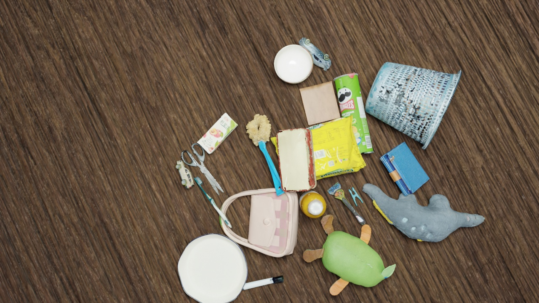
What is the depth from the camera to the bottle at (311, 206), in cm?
105.8
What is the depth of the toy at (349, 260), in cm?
109.6
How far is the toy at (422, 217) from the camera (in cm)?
109.7
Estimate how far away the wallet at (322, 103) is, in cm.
115.8
